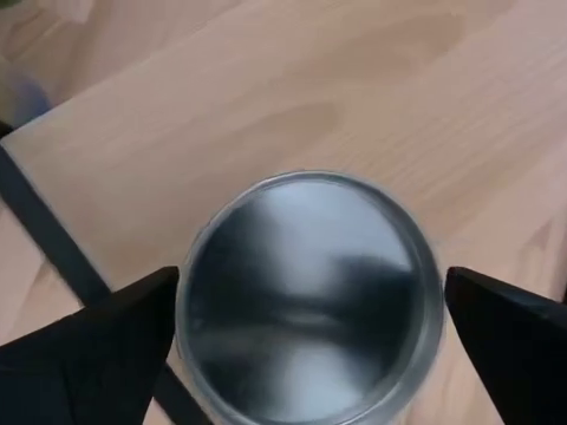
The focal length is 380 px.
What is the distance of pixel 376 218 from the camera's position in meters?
0.11

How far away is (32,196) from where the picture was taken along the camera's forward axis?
0.457ft

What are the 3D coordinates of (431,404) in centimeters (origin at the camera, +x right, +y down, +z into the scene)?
(14.0, 18.1, 36.0)

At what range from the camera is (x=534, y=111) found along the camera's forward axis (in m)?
0.23

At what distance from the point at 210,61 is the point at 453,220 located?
15.5 cm

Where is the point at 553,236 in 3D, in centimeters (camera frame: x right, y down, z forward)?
(28.4, 2.5, 40.0)

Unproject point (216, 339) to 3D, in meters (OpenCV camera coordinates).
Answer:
(-0.018, 0.035, 0.105)

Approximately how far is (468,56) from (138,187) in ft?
0.65

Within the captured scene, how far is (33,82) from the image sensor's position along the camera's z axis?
0.983 ft

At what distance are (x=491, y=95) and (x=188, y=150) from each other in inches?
7.01

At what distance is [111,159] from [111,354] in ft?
0.41

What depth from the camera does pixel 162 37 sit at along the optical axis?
329 millimetres

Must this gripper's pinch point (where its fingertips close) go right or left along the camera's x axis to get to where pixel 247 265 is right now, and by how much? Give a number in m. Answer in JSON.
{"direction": "left", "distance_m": 0.021}

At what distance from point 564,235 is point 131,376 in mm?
461

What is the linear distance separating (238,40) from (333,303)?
14.6 centimetres

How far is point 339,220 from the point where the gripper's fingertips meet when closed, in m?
0.02

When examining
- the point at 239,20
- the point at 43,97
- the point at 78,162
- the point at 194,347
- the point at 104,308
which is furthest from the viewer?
the point at 43,97

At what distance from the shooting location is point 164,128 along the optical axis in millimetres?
184

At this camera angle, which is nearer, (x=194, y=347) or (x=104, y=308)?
(x=104, y=308)

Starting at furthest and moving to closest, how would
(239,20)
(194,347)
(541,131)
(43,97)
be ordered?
(43,97), (541,131), (239,20), (194,347)

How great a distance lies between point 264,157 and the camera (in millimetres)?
193

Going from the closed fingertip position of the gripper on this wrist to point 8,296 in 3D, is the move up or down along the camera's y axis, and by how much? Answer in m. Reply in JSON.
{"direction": "down", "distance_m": 0.046}

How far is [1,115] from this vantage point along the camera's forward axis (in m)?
0.24

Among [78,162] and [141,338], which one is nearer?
[141,338]

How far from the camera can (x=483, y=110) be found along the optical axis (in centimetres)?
22.4

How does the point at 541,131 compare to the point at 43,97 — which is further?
the point at 43,97

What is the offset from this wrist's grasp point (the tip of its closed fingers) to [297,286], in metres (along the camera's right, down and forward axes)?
(-0.007, 0.002, 0.000)
